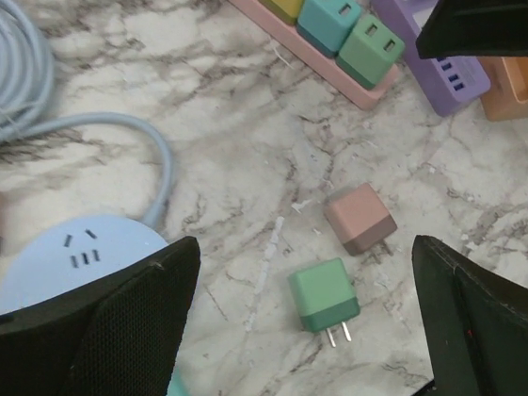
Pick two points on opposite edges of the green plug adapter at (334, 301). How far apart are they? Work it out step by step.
Real size ≈ 4.3 cm
Edge pixels: (298, 314), (355, 295)
Size in pixels = √((355 - 298)² + (314 - 295)²) = 60 px
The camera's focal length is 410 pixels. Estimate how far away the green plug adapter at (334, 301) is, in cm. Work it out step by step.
Distance = focal length × real size / size in pixels = 410 × 4.3 / 60 = 29.4 cm
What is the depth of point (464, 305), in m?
0.097
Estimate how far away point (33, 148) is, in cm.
29.0
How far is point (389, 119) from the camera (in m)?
0.378
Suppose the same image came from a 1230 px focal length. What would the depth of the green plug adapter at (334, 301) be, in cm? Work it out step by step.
Distance = focal length × real size / size in pixels = 1230 × 4.3 / 60 = 88.2 cm
